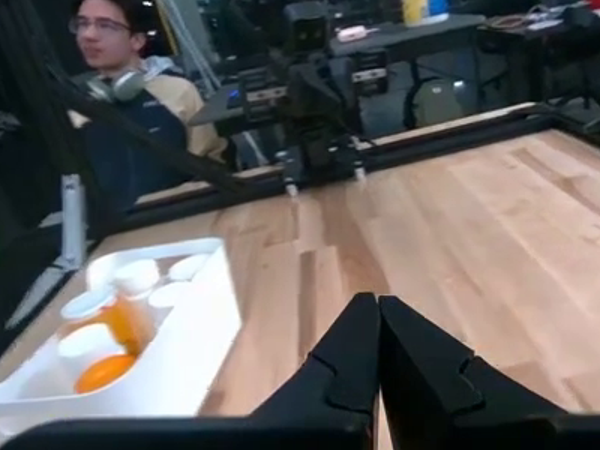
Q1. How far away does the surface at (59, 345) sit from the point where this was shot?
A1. About 356 mm.

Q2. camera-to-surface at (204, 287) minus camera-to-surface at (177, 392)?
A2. About 53 mm.

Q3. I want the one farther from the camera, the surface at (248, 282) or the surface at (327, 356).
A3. The surface at (248, 282).

